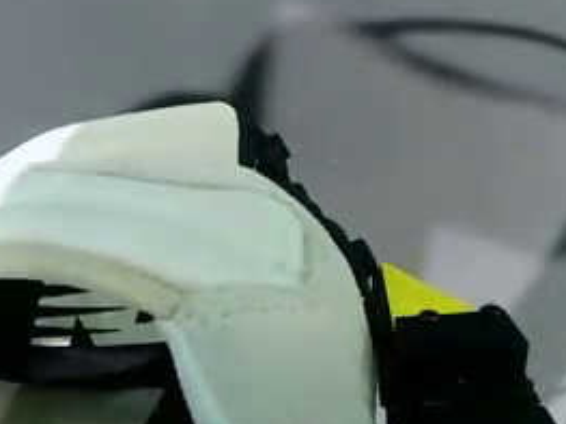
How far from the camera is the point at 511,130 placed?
23.8 cm

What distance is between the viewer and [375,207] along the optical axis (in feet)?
0.732

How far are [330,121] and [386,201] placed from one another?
5.0 centimetres

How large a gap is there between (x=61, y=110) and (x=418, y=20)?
0.180 meters

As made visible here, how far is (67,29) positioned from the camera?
173 mm

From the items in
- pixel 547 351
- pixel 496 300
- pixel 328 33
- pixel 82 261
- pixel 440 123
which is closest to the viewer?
pixel 82 261

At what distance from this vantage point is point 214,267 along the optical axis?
7.8 centimetres

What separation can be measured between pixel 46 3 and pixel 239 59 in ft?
0.308

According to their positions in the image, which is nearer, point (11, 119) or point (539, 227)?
point (11, 119)

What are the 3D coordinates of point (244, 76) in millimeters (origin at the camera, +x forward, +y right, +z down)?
(196, -18, -59)

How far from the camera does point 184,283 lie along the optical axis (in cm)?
7.6

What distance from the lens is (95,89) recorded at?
0.594 ft

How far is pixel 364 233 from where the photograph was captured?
0.224m

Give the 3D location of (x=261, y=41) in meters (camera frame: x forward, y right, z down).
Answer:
(0.195, -0.011, -0.075)

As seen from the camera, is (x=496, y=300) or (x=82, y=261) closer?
(x=82, y=261)

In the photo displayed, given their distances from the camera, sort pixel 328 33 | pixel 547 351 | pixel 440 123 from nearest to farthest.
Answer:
pixel 328 33
pixel 440 123
pixel 547 351

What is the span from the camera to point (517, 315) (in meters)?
0.264

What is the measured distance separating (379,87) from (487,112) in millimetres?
70

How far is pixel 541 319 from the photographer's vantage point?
27.2cm

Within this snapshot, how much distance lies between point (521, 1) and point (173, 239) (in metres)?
0.255

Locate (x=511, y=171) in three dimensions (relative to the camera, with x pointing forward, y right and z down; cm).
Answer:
(24.3, 13.2, -2.0)

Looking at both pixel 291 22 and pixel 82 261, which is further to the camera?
pixel 291 22
